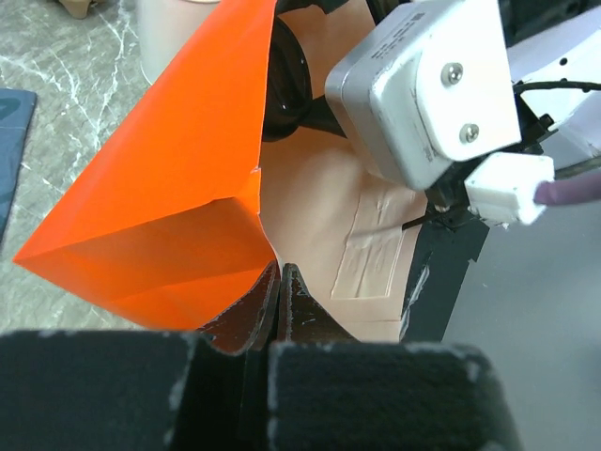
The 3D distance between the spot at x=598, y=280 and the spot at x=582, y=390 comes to 18.0 cm.
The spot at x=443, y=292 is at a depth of 44.7 cm.
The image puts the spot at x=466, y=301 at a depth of 45.4 cm.
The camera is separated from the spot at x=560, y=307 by 49.7 cm.
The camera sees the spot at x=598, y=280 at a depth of 54.4 cm.
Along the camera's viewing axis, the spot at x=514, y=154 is 10.8 cm out.
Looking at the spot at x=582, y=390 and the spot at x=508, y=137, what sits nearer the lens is the spot at x=508, y=137.
